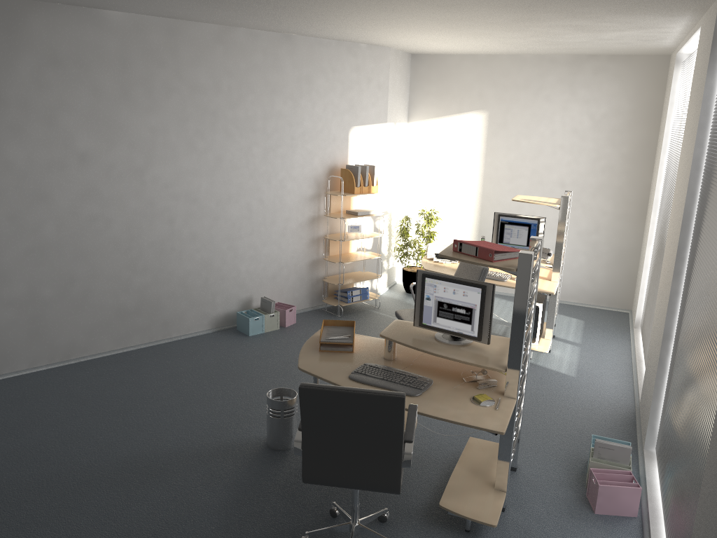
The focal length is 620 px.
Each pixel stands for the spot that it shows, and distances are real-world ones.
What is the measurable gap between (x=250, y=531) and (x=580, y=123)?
19.7 ft

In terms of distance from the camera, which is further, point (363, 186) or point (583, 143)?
point (583, 143)

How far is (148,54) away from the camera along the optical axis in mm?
5410

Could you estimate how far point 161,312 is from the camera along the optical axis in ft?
19.7

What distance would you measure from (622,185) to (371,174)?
9.79 feet

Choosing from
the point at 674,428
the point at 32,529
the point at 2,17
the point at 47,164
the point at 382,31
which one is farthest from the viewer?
the point at 382,31

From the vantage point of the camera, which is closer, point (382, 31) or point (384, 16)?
point (384, 16)

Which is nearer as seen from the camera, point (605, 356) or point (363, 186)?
point (605, 356)

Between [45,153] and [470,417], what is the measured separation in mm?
3987

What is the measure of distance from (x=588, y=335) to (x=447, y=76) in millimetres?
3602

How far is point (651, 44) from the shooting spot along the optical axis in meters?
6.00

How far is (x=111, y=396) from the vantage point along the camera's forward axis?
4.91 meters

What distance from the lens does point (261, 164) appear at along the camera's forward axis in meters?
6.39

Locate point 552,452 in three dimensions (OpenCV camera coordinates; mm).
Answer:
(1361, 1282, 4349)

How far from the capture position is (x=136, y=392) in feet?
16.4

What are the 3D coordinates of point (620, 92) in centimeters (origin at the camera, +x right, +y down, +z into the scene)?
(300, -203, 713)

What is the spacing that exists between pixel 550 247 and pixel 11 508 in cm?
633

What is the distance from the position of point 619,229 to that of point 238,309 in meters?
4.57

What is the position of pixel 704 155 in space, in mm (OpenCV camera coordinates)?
(2127, -695, 3814)

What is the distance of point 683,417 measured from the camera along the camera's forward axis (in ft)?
10.9

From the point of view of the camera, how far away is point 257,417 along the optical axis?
4671 millimetres

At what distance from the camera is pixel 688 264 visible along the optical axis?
3.92 meters

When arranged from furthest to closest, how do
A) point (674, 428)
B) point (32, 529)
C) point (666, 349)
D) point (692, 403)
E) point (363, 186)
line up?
point (363, 186)
point (666, 349)
point (674, 428)
point (32, 529)
point (692, 403)
